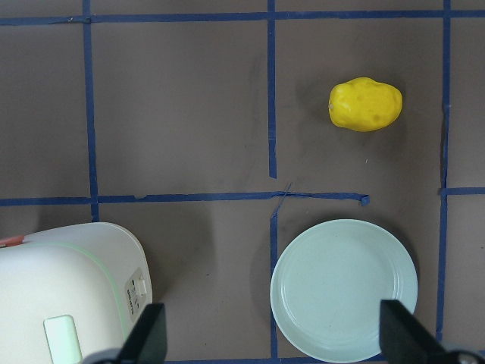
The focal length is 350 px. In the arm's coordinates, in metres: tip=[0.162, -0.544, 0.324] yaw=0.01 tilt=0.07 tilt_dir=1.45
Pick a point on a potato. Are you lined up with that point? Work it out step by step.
Potato: pixel (365, 105)
Where the gripper would land: (251, 219)
Gap right in the image ≈ 0.136 m
Gap up in the image ≈ 0.144 m
Image right, in the arm's axes = (cos(yaw), sin(yaw)) = (cos(0.01), sin(0.01)) = (1.000, 0.010)
Image up, in the arm's axes = (-sin(yaw), cos(yaw)) = (-0.010, 1.000)
Move = gap right · image right + gap up · image up = 0.136 · (1.000, 0.010) + 0.144 · (-0.010, 1.000) = (0.135, 0.145) m
New position = tip + move = (0.162, -0.544) + (0.135, 0.145) = (0.297, -0.399) m
Length of the move = √(0.135² + 0.145²) = 0.198 m
Lined up (within 0.02 m)? 0.198 ≥ 0.02, so no
